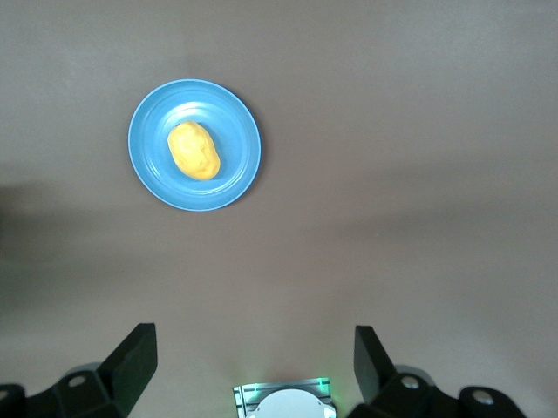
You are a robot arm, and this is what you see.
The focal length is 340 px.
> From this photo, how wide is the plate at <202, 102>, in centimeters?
20.0 cm
